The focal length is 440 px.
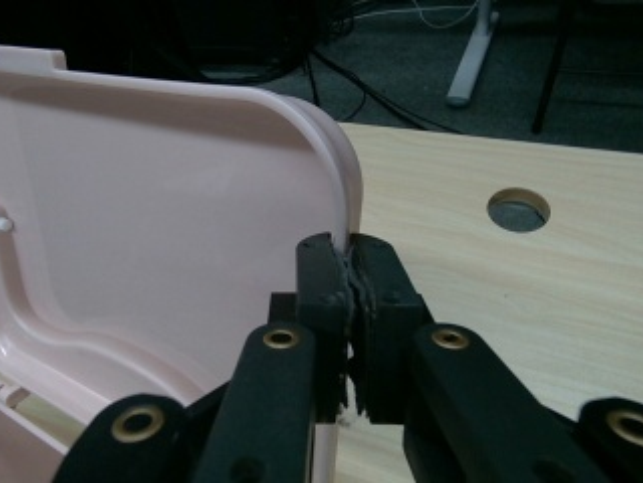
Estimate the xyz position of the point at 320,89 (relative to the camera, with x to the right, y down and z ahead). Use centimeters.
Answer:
(-0.5, -54.3, 156.1)

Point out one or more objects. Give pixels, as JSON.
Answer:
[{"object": "lid", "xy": [149, 224]}]

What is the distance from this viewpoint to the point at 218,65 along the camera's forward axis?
5.623ft

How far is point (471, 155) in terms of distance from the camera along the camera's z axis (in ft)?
1.373

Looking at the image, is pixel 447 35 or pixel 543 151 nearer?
pixel 543 151

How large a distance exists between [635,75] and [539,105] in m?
0.356

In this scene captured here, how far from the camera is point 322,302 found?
0.258ft

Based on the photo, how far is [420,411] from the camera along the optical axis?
0.239ft

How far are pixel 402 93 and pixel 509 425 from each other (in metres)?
1.504

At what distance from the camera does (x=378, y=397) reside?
0.079 meters

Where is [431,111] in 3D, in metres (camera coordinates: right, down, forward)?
(0.340, -0.404, 1.374)

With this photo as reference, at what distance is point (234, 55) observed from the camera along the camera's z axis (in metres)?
1.657

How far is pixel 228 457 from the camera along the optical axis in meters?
0.049

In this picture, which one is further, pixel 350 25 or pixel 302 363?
pixel 350 25

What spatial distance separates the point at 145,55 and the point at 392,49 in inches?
34.21

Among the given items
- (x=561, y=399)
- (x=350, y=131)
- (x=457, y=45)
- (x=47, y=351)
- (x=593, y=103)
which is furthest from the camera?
(x=457, y=45)

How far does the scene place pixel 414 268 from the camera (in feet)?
1.181

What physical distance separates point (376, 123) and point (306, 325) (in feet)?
4.565
